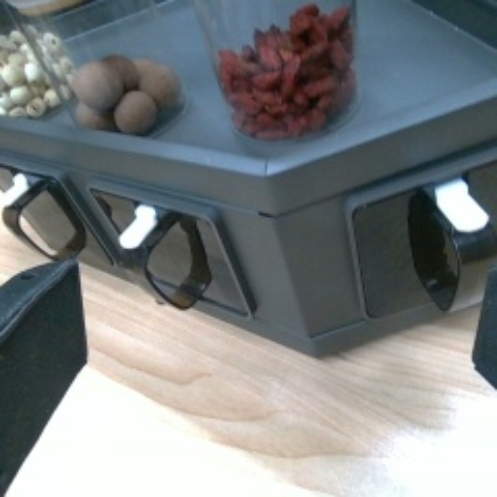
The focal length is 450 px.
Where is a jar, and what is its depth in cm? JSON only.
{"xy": [280, 44], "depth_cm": 17.1}
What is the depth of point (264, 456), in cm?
23.1
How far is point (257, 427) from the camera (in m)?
0.242
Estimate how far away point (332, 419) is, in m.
0.234
